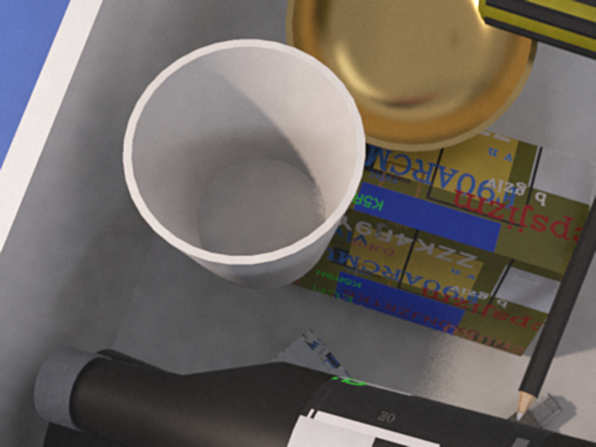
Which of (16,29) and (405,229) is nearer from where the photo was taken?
(405,229)

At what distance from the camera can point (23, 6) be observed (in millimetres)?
638

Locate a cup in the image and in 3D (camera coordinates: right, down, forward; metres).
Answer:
(246, 159), at (-0.023, -0.029, 0.489)

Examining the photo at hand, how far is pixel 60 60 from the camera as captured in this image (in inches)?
15.39

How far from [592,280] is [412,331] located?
0.10 metres

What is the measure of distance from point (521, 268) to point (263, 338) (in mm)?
159

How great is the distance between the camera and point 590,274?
0.59 m

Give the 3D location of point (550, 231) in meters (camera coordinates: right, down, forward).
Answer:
(0.114, 0.004, 0.488)

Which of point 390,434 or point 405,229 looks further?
point 405,229

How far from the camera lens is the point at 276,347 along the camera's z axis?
0.58 metres

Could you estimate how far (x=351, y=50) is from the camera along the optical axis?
1.691 ft

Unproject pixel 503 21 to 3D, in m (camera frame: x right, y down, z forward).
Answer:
(0.091, -0.089, 0.479)

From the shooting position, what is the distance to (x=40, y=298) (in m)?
0.43

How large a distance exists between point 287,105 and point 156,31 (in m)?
0.08

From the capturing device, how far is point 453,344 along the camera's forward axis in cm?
58.0

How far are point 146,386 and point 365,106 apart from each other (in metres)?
0.18

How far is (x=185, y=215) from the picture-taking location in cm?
46.5

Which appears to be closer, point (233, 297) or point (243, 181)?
point (243, 181)
